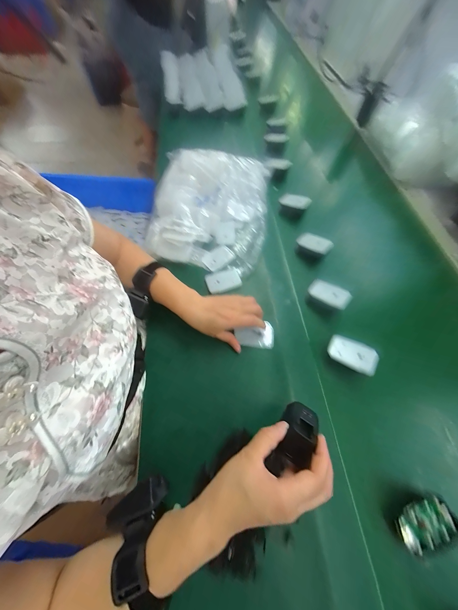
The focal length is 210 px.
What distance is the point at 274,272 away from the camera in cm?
44.3

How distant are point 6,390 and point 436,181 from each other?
849mm

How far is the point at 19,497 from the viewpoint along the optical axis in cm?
15.0

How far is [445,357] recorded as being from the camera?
493 millimetres

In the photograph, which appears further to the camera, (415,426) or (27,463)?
(415,426)

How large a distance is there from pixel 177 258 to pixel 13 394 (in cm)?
33.9

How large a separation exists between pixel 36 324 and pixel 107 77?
2.13 m

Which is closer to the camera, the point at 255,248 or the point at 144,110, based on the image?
the point at 255,248

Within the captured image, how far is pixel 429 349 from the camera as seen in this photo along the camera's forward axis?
51.7 cm

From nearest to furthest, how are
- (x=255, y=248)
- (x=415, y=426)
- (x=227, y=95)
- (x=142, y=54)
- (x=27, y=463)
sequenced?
(x=27, y=463)
(x=255, y=248)
(x=415, y=426)
(x=227, y=95)
(x=142, y=54)

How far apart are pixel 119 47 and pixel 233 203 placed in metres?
1.12

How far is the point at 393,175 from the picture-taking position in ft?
1.90

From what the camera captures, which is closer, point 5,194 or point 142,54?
point 5,194

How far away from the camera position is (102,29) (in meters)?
1.26

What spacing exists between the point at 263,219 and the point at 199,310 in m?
0.27

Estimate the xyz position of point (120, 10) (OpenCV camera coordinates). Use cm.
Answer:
(-41.8, -114.0, 80.3)

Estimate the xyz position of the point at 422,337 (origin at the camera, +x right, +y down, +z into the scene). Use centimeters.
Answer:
(48.9, 8.1, 52.6)

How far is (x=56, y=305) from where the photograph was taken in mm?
180

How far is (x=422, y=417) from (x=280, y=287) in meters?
0.53

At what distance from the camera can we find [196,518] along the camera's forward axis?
0.647ft

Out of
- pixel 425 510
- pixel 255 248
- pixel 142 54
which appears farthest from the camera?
pixel 142 54

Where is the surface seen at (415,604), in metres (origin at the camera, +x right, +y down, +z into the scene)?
(0.233, 0.375, 0.260)

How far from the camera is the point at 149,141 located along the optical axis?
114.3 centimetres
